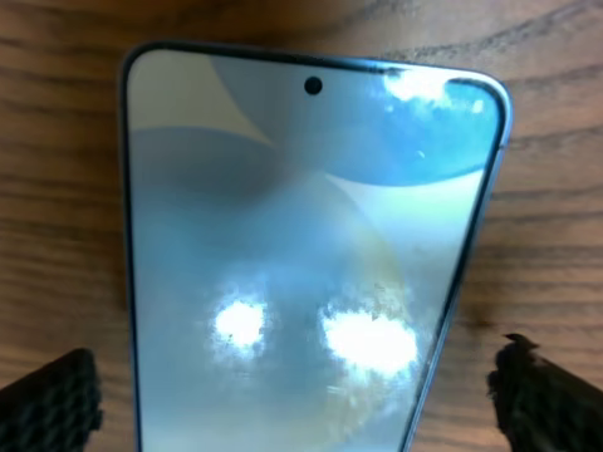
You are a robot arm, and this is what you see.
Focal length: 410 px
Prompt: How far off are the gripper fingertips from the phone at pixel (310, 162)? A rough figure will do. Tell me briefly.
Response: About 49 mm from the phone at pixel (310, 162).

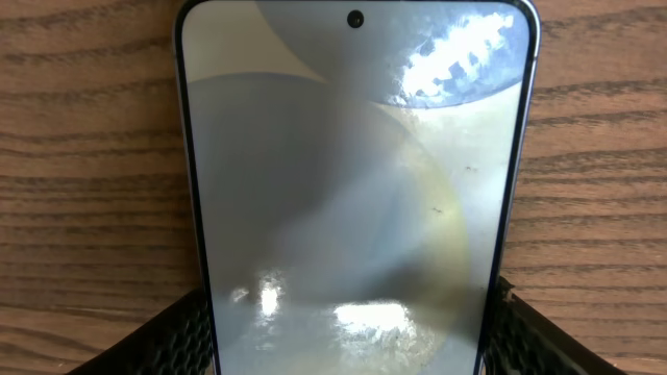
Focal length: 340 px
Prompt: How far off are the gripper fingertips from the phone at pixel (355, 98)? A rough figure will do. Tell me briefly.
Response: About 58 mm from the phone at pixel (355, 98).

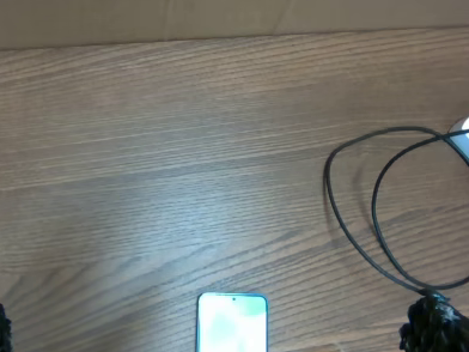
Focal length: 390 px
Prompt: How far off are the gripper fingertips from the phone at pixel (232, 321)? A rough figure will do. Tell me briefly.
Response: About 337 mm from the phone at pixel (232, 321).

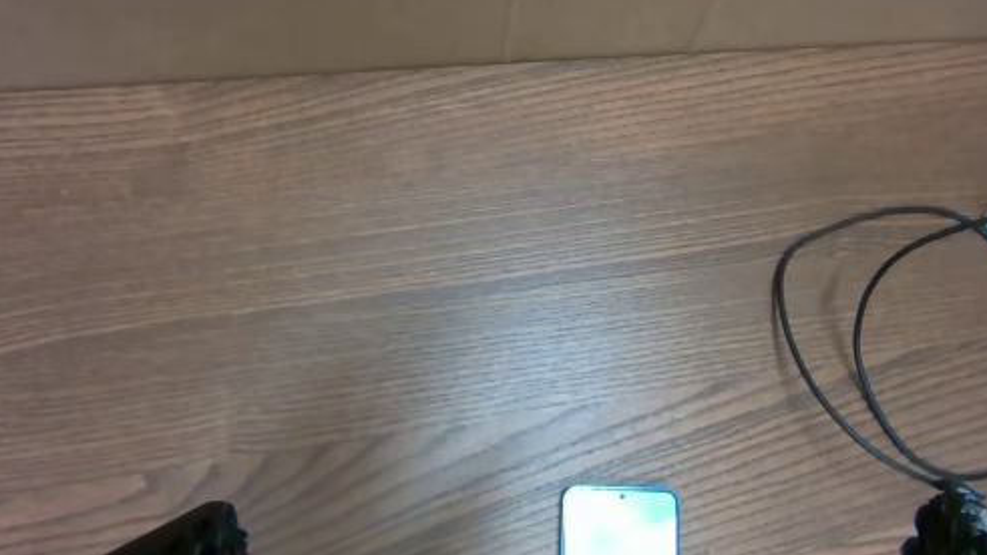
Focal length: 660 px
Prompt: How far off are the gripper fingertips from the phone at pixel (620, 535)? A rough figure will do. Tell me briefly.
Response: About 337 mm from the phone at pixel (620, 535).

